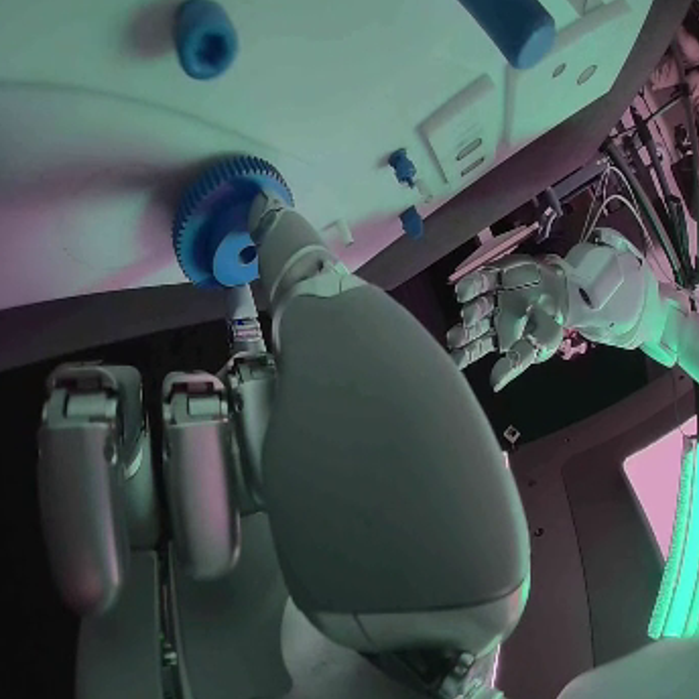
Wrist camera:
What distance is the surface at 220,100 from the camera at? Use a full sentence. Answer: In this image, the depth of the surface at 220,100 is roughly 7.5 centimeters.
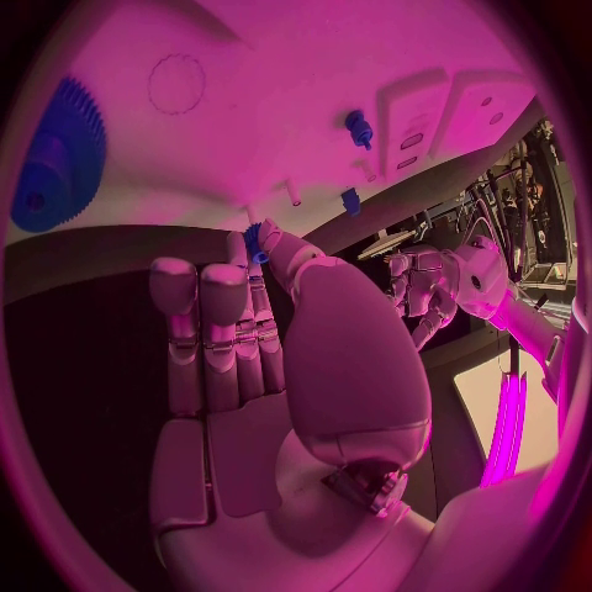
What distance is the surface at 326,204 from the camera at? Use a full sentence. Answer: In this image, the depth of the surface at 326,204 is roughly 19.8 centimeters.
